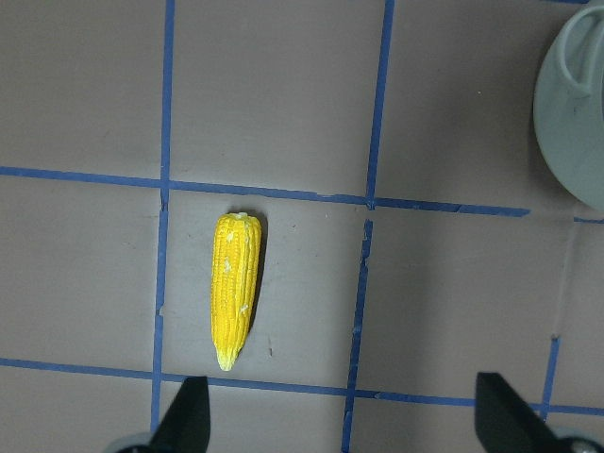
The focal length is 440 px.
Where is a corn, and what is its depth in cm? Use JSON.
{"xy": [238, 231], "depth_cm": 45.6}
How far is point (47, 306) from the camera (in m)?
0.519
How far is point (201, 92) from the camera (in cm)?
48.0
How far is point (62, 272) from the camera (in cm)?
51.3
